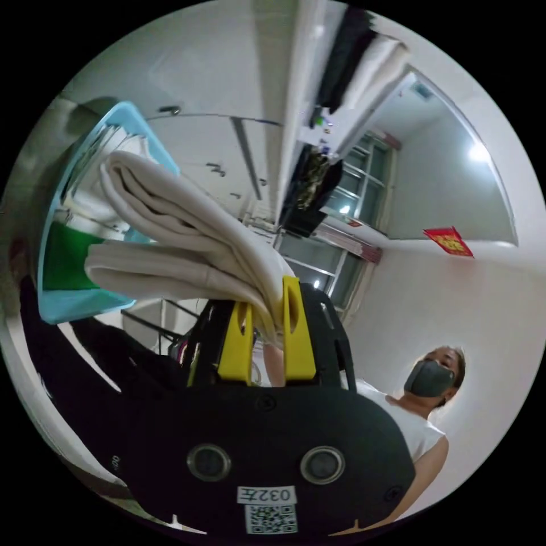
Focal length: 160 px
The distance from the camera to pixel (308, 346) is 7.3 cm.
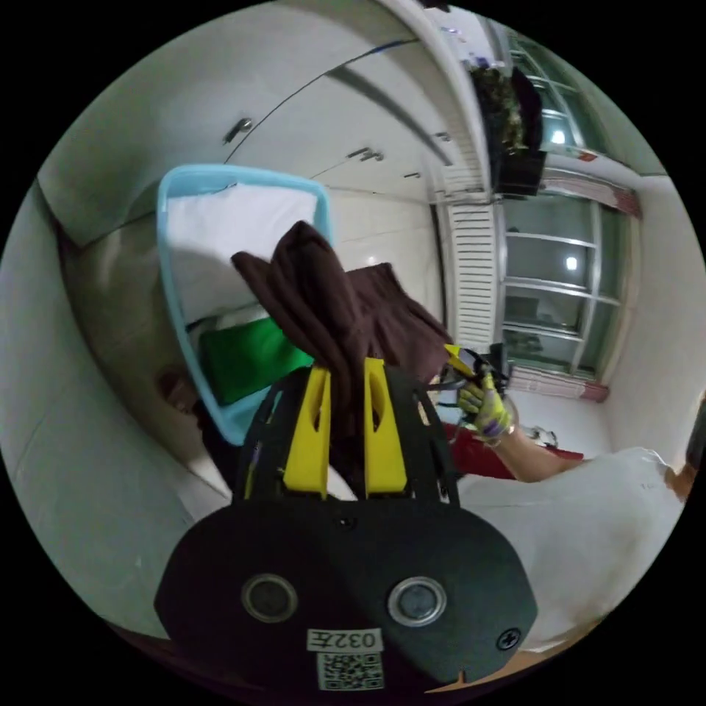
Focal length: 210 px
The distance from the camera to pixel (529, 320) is 201.1 cm.
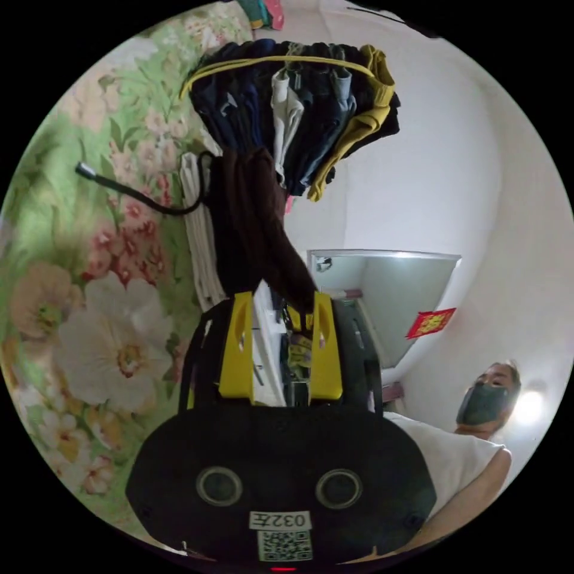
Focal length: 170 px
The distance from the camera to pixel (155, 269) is 16.1 cm.
